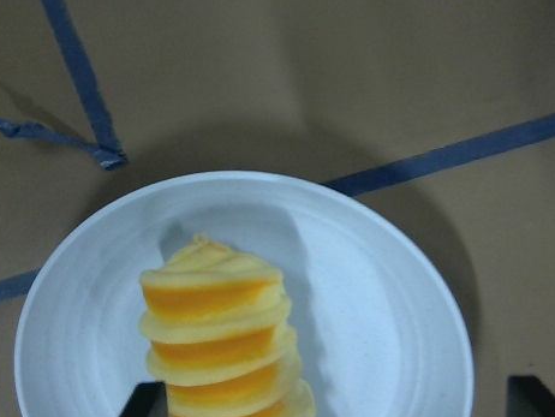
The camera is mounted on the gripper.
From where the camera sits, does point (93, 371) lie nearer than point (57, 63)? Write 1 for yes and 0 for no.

0

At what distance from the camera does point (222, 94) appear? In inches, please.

9.2 inches

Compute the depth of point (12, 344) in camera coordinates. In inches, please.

11.0 inches

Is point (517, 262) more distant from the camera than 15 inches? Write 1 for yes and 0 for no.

0

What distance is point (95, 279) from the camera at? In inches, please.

9.9 inches

